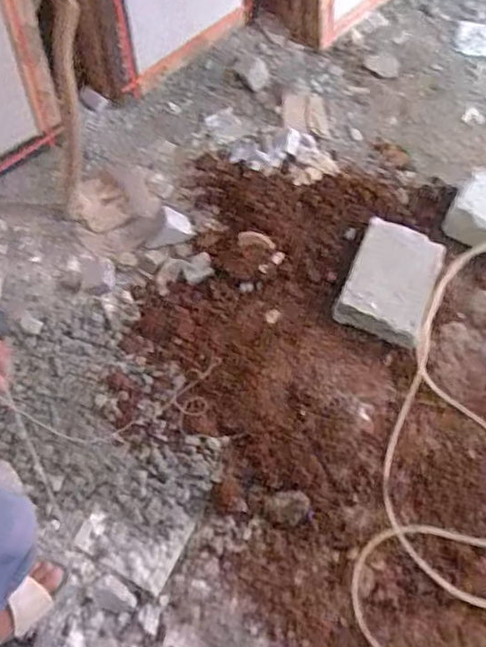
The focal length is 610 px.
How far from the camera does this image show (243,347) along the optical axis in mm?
1485

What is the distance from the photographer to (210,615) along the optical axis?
1.232m

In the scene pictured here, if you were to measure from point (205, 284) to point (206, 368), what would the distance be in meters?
0.231

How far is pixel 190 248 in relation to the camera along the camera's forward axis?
158.2 cm

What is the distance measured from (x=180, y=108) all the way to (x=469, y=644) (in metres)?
1.532

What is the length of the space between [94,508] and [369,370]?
69.6 centimetres

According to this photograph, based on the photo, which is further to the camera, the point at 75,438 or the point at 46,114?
the point at 46,114

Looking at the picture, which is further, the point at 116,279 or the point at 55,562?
the point at 116,279

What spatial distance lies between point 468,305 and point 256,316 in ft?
1.839

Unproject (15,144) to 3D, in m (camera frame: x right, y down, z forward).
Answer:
(-0.601, -0.475, 1.569)

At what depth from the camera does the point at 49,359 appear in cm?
141.8

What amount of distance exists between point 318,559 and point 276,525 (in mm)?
105

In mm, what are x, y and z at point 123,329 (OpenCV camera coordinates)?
(-289, 13, 1472)

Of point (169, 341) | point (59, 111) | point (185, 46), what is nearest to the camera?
point (169, 341)

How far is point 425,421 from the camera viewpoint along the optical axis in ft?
4.743

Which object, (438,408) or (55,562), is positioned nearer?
(55,562)

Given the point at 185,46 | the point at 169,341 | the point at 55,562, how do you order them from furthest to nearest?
1. the point at 185,46
2. the point at 169,341
3. the point at 55,562

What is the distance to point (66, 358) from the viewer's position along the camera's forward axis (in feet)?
4.670

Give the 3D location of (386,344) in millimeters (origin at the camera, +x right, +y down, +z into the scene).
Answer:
(346, 49, 1502)

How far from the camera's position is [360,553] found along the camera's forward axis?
1286 mm

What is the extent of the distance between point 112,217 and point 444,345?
92.1 centimetres

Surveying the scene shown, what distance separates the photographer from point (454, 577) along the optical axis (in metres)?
1.303

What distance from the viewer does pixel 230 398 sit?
141.4 centimetres
